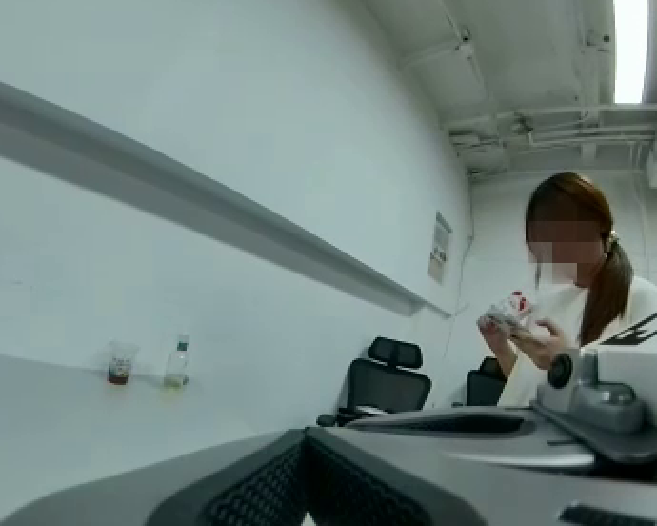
Depth comparison between the surface at (419, 305) and the small cup seen at (120, 363): which is farther?
The surface at (419, 305).
distance camera the surface at (345, 80)
1.40 m.
The surface at (341, 250) further away than the surface at (254, 273)? True or false?
True.
From the camera's point of view, is the surface at (507, 149) more than 6 m away? True or false?
False.
How far into the scene is the surface at (210, 262), counting from the camera?
1.03 m.
